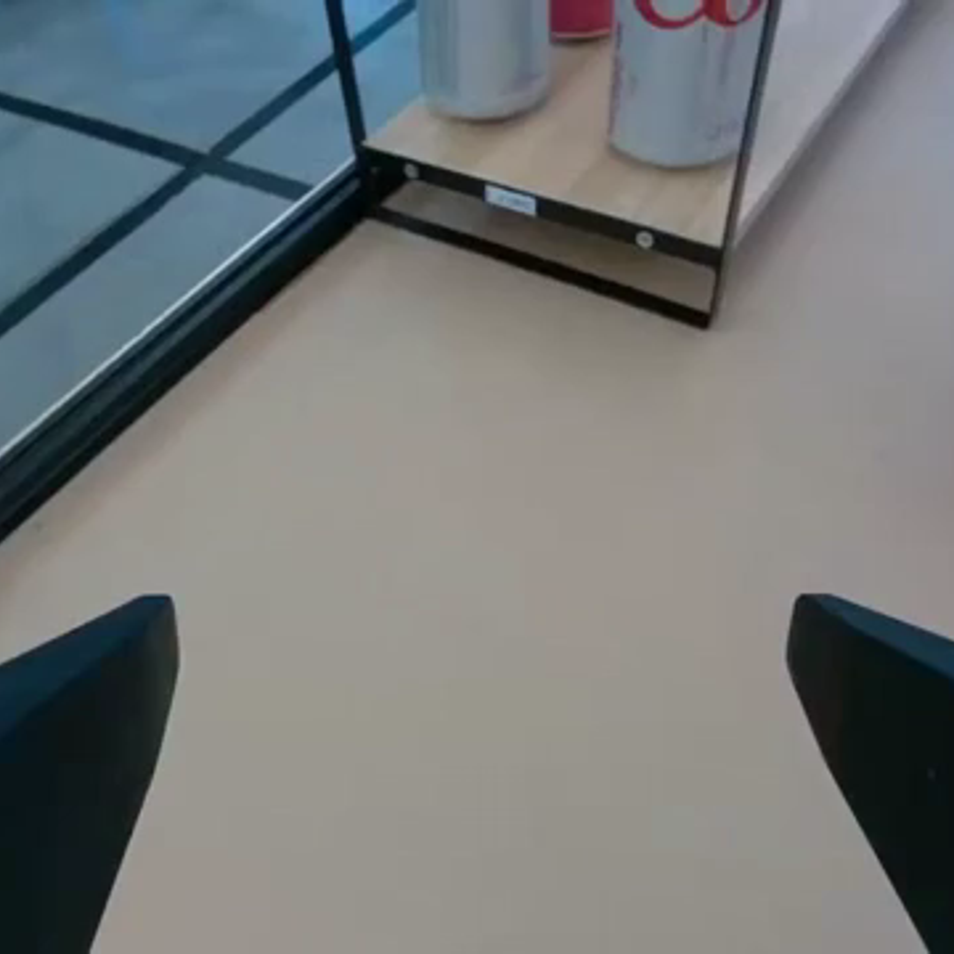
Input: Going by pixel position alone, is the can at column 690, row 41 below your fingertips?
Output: No.
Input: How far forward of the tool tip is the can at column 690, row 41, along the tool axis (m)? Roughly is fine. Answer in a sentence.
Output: Along the tool axis, the can at column 690, row 41 sits beyond the tool tip by 0.30m.
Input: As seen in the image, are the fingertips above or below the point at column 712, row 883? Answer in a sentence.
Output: The fingertips appear above the point at column 712, row 883 in the image.
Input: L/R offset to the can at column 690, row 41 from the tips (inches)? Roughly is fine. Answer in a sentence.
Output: The lateral move that lines the hand up with the can at column 690, row 41 is 4in right.
